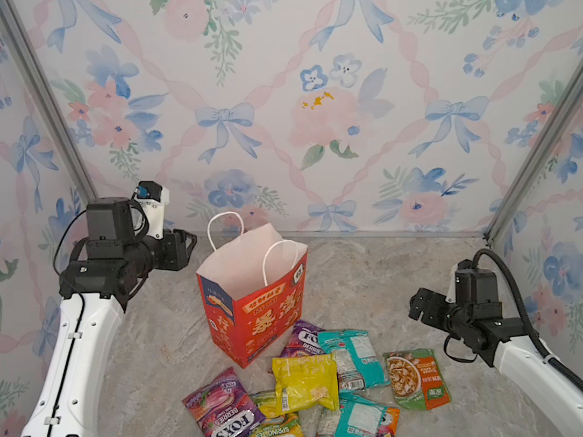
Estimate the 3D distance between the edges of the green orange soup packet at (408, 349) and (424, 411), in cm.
14.2
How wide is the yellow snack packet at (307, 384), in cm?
14.1
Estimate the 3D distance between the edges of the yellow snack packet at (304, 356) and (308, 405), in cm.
10.8
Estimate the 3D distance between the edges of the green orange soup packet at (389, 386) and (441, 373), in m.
0.127
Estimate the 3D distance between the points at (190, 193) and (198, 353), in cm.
46.4
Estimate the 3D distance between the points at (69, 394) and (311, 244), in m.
0.876
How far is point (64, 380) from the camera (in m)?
0.437
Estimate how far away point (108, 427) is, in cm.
87.0
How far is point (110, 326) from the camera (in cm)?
50.4
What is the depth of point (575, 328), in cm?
92.7
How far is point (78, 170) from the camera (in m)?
1.052
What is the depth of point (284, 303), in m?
0.877
